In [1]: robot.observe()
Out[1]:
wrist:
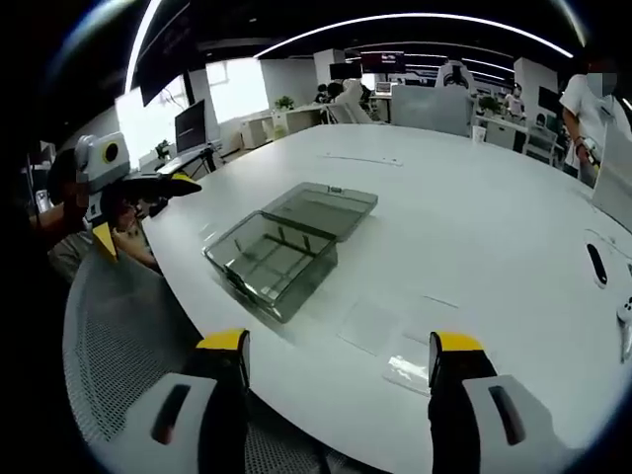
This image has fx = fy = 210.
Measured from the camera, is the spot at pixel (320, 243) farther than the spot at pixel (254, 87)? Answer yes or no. no
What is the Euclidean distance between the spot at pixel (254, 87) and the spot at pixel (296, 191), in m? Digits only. 5.635
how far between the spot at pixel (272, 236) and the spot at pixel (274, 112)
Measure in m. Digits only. 4.526
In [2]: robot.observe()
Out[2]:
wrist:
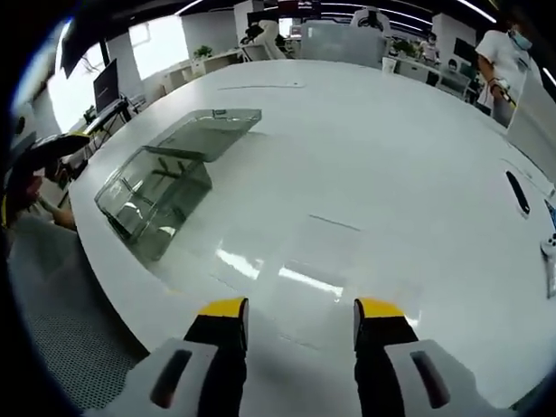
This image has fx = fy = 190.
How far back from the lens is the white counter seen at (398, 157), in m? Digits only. 0.219
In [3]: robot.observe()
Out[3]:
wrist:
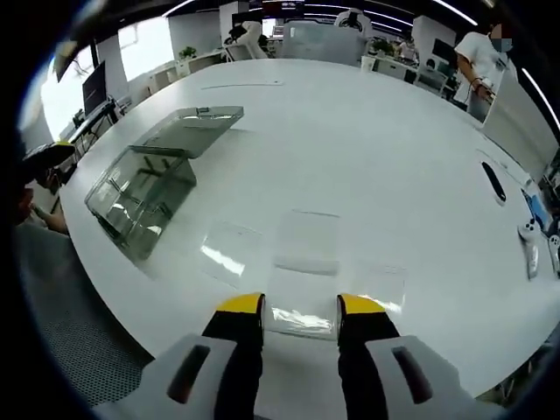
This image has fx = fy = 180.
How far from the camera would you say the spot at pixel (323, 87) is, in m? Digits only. 0.412
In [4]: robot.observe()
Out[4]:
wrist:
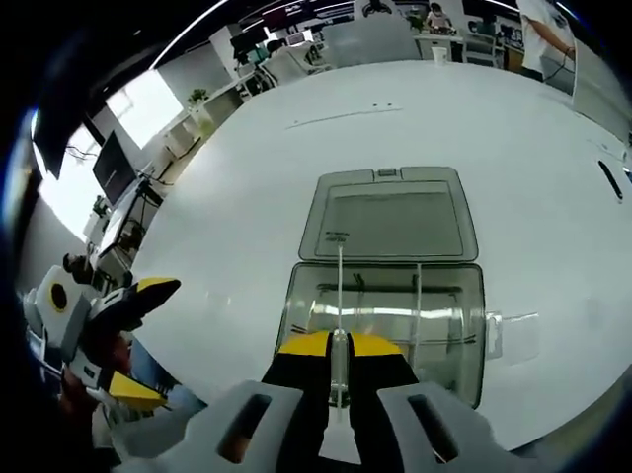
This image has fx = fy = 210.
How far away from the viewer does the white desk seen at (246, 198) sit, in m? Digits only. 0.352
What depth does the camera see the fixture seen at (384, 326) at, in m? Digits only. 0.181
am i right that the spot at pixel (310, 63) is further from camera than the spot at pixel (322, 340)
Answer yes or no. yes
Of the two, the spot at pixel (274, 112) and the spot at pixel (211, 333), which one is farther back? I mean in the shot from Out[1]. spot at pixel (274, 112)
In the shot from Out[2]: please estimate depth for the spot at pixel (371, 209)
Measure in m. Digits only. 0.173
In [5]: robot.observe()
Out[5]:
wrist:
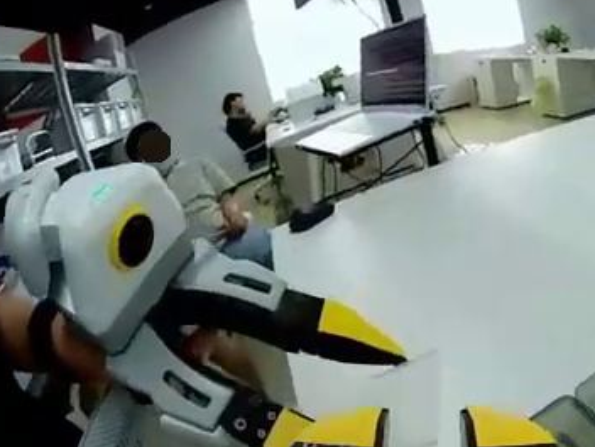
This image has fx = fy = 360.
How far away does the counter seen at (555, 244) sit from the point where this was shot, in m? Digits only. 0.373
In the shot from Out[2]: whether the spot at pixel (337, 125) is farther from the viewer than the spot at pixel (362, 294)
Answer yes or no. yes
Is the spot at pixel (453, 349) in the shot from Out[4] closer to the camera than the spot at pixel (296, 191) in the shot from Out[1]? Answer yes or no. yes
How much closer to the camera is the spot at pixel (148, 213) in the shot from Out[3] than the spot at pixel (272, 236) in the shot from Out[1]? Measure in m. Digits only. 0.207
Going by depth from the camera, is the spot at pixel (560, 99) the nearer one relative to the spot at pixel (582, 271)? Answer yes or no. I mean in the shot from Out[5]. no
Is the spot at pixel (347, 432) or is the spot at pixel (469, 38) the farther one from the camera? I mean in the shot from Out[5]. spot at pixel (469, 38)
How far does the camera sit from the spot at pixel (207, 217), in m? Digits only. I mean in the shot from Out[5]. 1.490
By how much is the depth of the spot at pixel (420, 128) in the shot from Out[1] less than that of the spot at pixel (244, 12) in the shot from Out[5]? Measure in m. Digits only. 3.074
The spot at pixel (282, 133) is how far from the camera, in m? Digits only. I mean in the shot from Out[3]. 0.259
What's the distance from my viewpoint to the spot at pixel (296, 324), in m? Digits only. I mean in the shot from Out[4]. 0.182
